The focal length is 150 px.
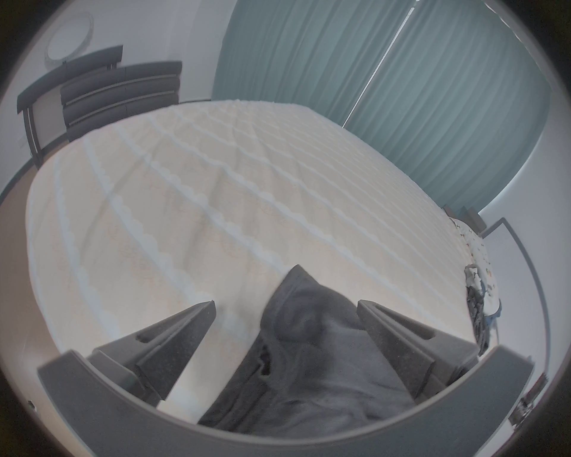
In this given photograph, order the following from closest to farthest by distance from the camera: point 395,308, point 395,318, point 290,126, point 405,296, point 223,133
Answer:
point 395,318 → point 395,308 → point 405,296 → point 223,133 → point 290,126

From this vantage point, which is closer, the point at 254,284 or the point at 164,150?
the point at 254,284

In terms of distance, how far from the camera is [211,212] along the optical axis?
0.574 ft

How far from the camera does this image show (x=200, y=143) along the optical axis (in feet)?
0.835

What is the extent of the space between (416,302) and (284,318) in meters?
0.266

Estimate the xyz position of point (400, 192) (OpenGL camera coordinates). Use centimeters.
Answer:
(48.8, 15.3, -55.0)

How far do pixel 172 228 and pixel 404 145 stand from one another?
5.517 ft

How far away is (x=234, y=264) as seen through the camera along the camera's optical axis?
0.497ft

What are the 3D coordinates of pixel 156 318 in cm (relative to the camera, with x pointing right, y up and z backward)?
(-10.4, -7.3, -9.0)

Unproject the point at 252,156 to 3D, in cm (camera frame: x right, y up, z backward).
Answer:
(-6.5, 14.0, -28.0)

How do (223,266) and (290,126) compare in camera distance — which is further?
(290,126)

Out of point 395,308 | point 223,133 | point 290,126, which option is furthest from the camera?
point 290,126

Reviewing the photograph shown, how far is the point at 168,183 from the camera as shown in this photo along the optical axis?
0.173 meters

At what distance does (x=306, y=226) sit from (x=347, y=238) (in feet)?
0.249

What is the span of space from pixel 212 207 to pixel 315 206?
16.2 centimetres

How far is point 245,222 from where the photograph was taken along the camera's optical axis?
0.614 feet

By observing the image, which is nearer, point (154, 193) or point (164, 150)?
point (154, 193)

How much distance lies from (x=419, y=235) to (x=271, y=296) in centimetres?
48.2

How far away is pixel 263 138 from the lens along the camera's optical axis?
352mm

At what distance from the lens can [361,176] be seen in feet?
1.439

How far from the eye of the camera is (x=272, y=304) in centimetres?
13.9

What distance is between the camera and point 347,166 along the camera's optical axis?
1.456 feet

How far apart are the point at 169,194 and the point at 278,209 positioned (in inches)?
5.83
